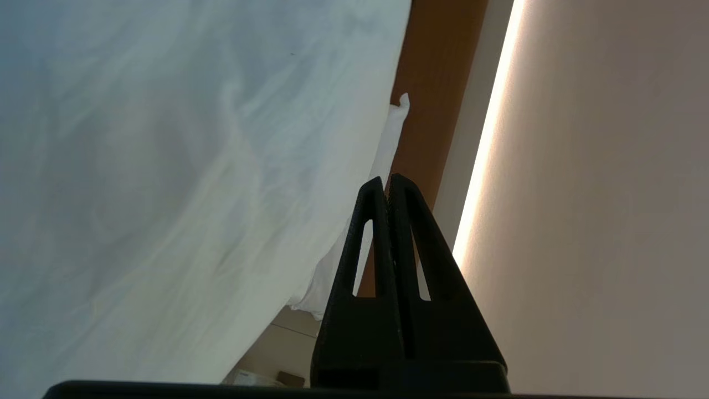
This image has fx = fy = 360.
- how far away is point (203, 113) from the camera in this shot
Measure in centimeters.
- Around 14.0 cm.
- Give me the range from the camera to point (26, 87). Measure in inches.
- Around 3.5 in.
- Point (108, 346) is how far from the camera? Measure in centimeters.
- Around 12.4 cm.
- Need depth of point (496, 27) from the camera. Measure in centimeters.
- Around 141.3 cm.
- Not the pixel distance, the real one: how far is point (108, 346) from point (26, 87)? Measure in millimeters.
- Around 87 mm.
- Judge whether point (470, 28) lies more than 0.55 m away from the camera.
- Yes.
